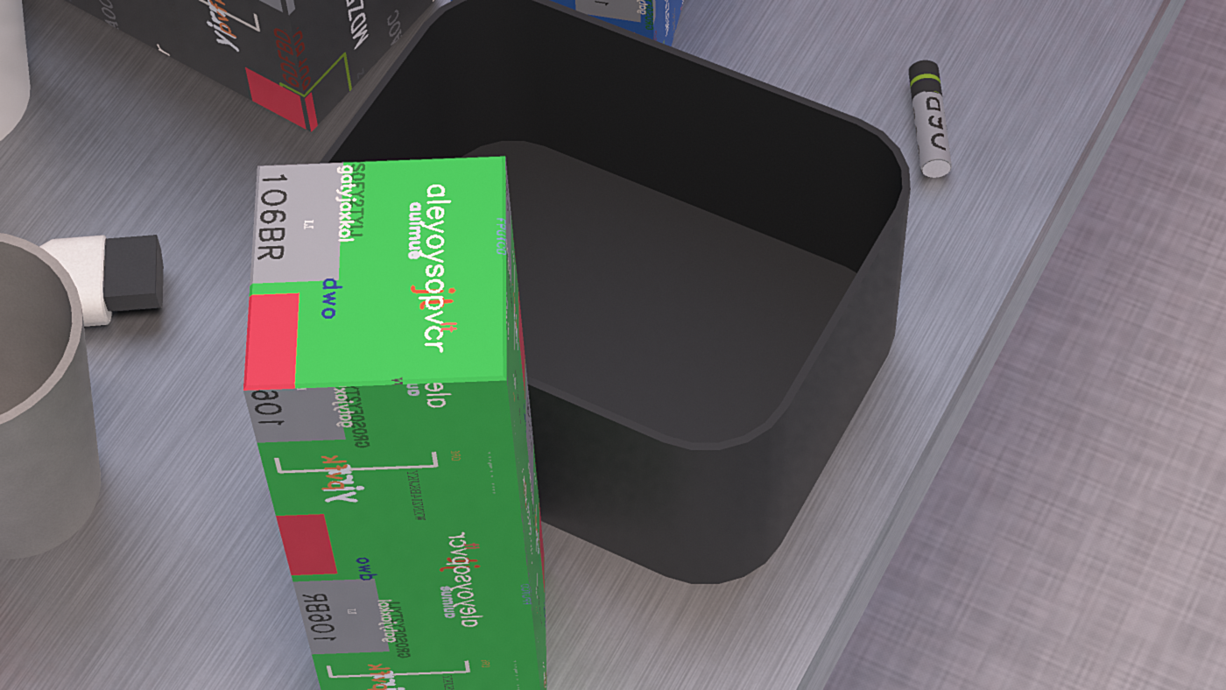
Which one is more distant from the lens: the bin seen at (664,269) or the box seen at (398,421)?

the bin

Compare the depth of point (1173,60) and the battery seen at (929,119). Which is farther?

point (1173,60)

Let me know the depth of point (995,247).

87.0 cm

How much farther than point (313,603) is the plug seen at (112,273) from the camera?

16.6 cm

